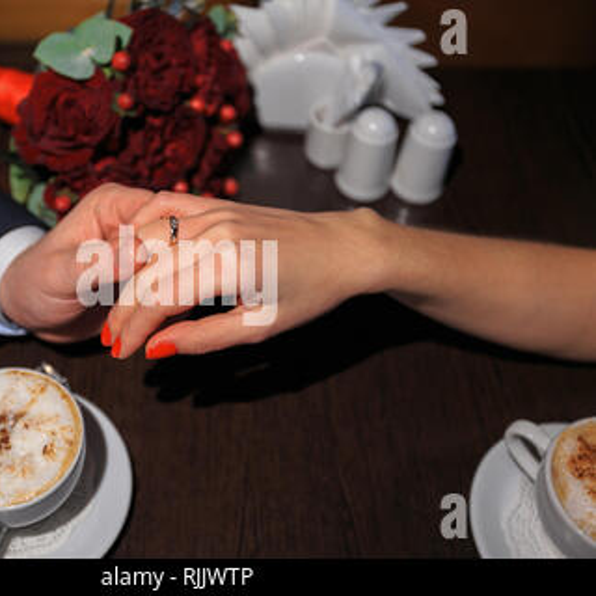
Prompt: Can you see whether the cappuccino cup located at 6,451 or the white salt shaker located at 369,157 is farther from the camera?
Response: The white salt shaker.

Prompt: Guess the length of the white salt shaker located at 369,157.
Response: About 7.3 cm.

Prompt: Determine the physical width of the white salt shaker located at 369,157.
Response: About 3.8 cm.

Prompt: What's the depth of the white coffee cup located at 19,509 in this frame?
Response: About 61.6 cm.

